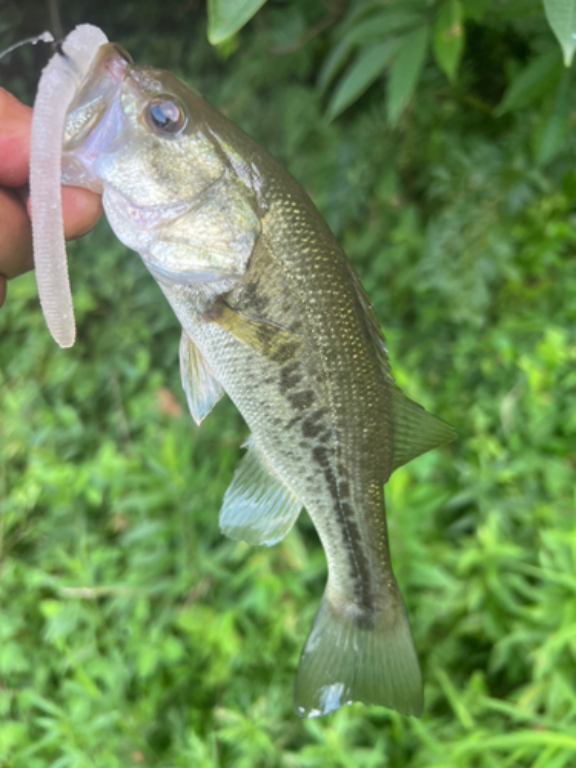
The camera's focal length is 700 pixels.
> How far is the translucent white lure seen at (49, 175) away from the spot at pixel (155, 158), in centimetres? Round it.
4 cm
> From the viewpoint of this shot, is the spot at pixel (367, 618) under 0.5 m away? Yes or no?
yes
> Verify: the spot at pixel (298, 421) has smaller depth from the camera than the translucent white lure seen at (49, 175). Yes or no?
no
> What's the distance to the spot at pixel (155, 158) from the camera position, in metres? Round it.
0.26 m
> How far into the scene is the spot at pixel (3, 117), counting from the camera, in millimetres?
300 mm
